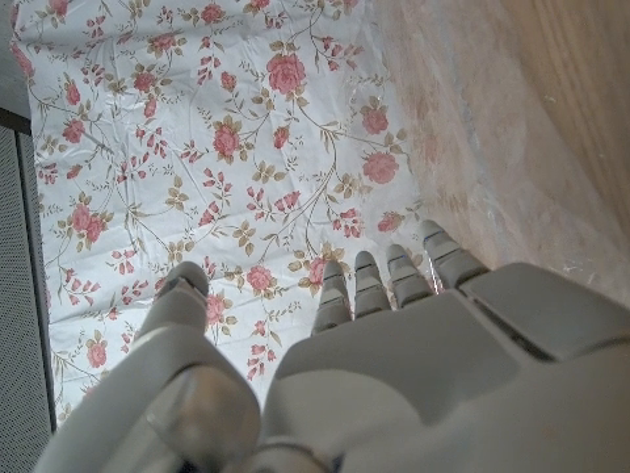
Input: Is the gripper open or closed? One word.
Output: Open
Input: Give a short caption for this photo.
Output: A grey robotic hand reaches over a floral-patterned sheet.
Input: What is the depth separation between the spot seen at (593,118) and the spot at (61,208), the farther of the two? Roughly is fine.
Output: 0.58m.
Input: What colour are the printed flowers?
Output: The printed flowers are pinkish red.
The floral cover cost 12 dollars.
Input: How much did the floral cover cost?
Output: 12 dollars
